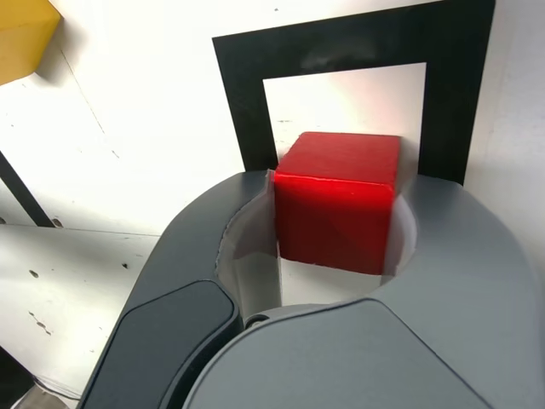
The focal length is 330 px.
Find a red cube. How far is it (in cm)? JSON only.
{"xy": [334, 178], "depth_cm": 11.0}
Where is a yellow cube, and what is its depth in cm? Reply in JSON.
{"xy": [29, 21], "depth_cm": 13.4}
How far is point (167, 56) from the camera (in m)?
0.142
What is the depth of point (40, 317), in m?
0.373
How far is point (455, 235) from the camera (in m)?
0.079
